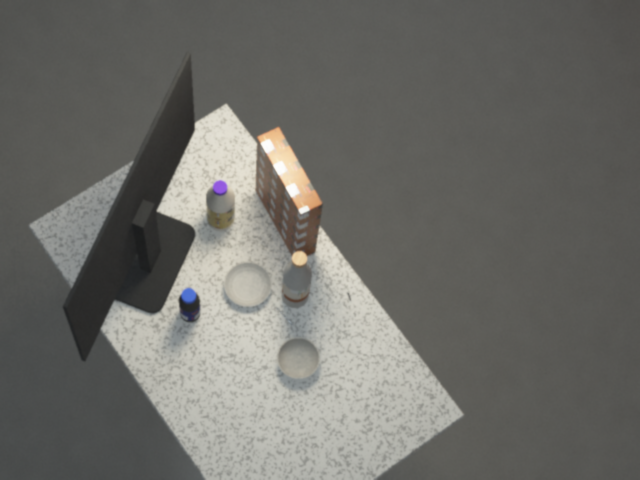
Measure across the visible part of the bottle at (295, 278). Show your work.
Physical span: about 5.6 cm
Endpoints: (283, 278), (310, 280)
Span in pixels = sqrt((310 - 283)^2 + (280 - 278)^2) = 27 px
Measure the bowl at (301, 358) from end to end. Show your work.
Physical span: about 8.9 cm
Endpoints: (277, 358), (319, 358)
Span in pixels = 319 - 277 = 42 px
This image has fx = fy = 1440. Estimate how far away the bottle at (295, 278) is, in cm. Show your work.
Depth = focal length * physical span / span in pixels = 1440 * 5.6 / 27 = 298.7 cm
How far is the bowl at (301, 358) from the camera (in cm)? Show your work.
Depth = focal length * physical span / span in pixels = 1440 * 8.9 / 42 = 305.1 cm
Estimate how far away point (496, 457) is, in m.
3.73
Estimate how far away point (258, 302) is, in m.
3.08
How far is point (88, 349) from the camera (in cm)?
291.1
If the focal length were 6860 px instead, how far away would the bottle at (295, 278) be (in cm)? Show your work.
Depth = focal length * physical span / span in pixels = 6860 * 5.6 / 27 = 1422.8 cm
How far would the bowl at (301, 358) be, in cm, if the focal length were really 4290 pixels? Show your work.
Depth = focal length * physical span / span in pixels = 4290 * 8.9 / 42 = 909.1 cm
